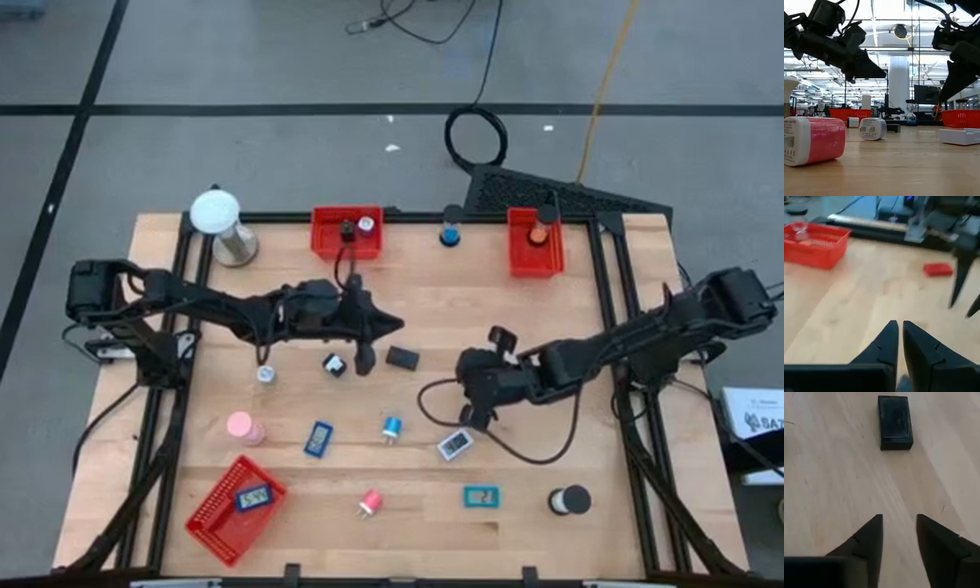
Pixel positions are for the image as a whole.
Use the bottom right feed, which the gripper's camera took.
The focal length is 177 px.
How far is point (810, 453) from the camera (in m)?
0.185
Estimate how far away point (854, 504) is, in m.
0.173
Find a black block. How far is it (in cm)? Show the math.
Position in the image: (894, 428)
Endpoints: (879, 423), (911, 421)
Apparent size = sqrt((911 - 879)^2 + (423 - 421)^2) = 32 px
Physical size: about 3.4 cm
Distance = focal length * physical size / apparent size = 177 * 3.4 / 32 = 18.8 cm
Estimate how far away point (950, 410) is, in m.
0.220
